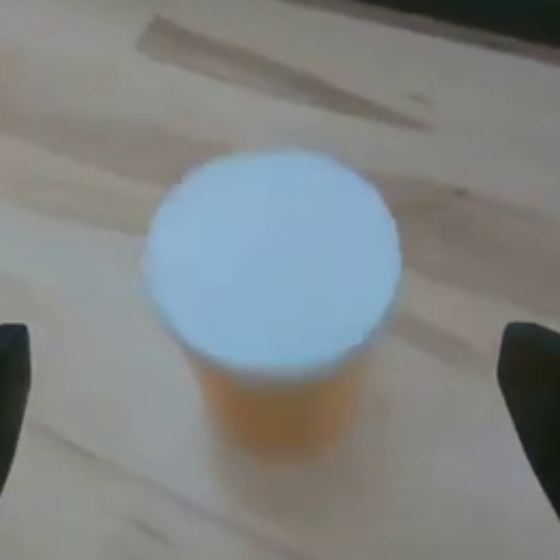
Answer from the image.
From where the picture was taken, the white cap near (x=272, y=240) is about 12 cm away.
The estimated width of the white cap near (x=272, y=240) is 4 cm.
